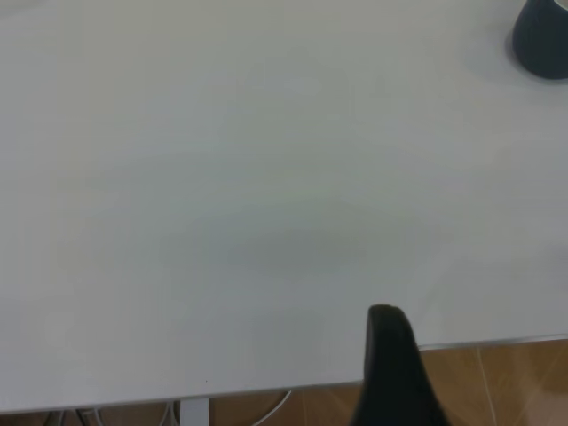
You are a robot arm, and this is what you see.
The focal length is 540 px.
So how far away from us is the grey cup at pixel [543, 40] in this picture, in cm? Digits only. 54.5
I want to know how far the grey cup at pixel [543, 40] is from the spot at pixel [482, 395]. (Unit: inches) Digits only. 39.7
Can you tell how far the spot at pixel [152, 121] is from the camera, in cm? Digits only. 56.0
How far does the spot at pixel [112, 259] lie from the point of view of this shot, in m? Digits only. 0.490
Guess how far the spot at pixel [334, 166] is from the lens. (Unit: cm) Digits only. 53.3
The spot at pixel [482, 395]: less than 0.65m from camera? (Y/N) N
